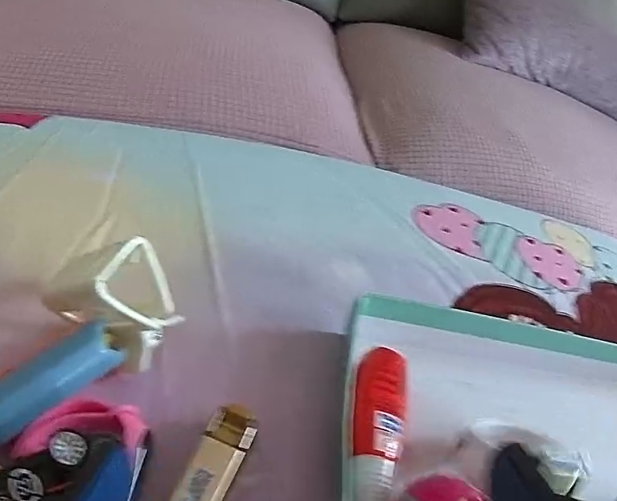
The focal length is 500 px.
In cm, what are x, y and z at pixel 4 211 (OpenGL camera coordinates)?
(-17.1, 2.7, -24.1)

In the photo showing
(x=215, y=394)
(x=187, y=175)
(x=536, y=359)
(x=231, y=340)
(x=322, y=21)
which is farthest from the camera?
(x=322, y=21)

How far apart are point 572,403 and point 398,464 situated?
0.12 metres

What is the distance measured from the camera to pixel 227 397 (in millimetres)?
200

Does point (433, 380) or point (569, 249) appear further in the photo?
point (569, 249)

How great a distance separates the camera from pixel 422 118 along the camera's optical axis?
1.672 feet

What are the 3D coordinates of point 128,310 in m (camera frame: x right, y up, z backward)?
(-0.066, -0.021, -0.173)

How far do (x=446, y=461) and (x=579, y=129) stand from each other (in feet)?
2.00

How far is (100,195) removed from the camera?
270 mm

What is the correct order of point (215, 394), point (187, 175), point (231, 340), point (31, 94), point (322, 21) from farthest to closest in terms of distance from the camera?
point (322, 21) > point (31, 94) > point (187, 175) > point (231, 340) > point (215, 394)

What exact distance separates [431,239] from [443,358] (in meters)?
0.10

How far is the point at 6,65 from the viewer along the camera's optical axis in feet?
1.27

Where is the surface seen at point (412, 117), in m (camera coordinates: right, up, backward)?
(0.110, 0.144, -0.512)

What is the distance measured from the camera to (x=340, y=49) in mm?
744

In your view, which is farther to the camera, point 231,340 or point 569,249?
point 569,249

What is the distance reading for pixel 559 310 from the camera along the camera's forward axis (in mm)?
295

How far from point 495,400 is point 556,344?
0.05 meters

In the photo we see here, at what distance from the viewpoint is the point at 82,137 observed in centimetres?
31.3

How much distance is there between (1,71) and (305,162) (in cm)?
30.4

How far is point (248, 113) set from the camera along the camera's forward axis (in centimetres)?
41.8

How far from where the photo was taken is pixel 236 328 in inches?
8.92

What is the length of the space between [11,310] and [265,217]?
15.1cm

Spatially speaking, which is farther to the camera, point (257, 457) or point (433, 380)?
point (433, 380)
